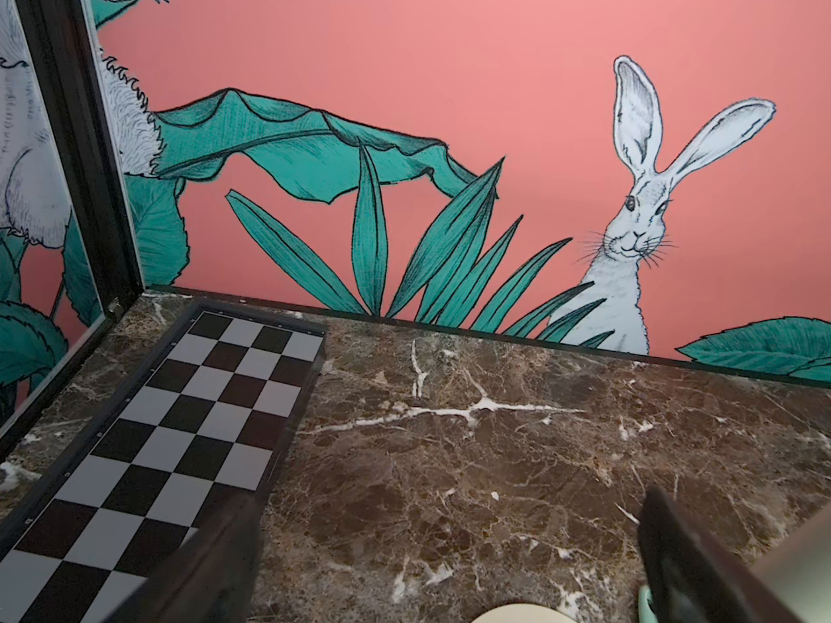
<question>The chessboard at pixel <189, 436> sideways from the fingers: how far, in inches? Just the number. Count left as positive.</question>
<answer>+6.9</answer>
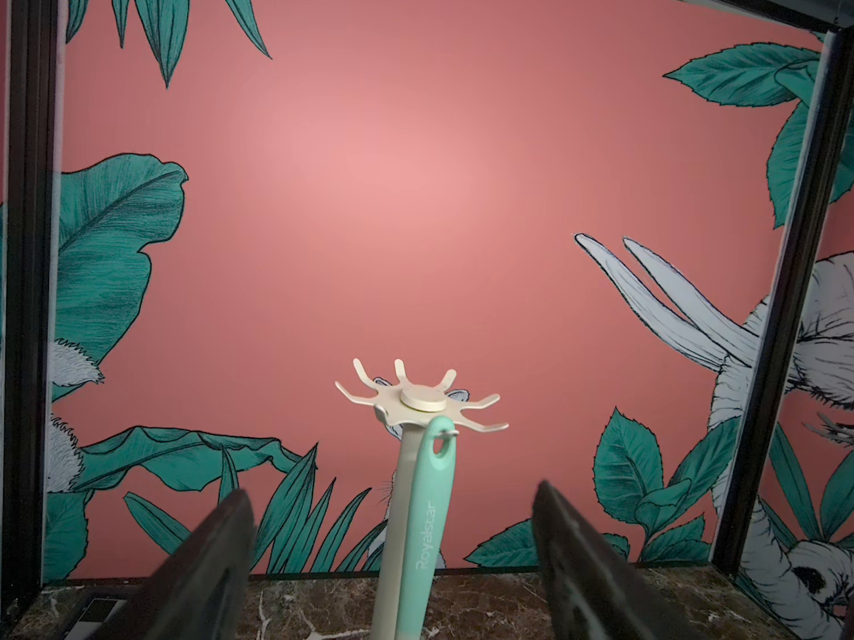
<question>The green handle at pixel <435, 467> sideways from the fingers: how far, in inches? Just the number. Positive means left.</question>
<answer>-0.9</answer>
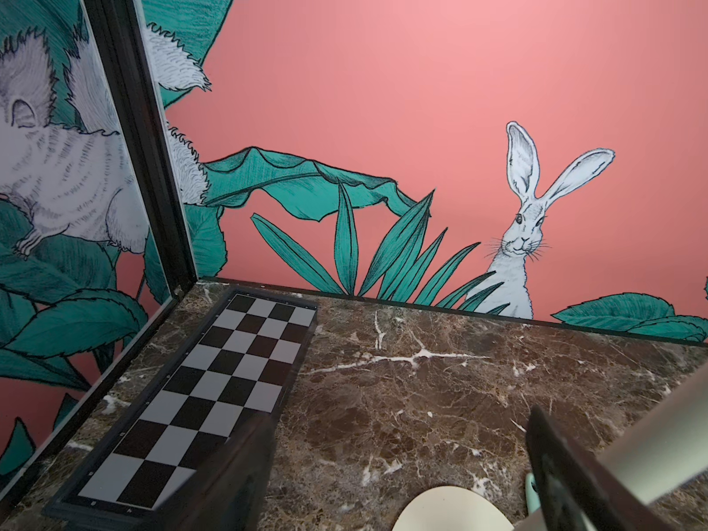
<question>The chessboard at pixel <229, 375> sideways from the fingers: how far, in inches? Just the number. Use signs: + is left.</question>
<answer>+7.0</answer>
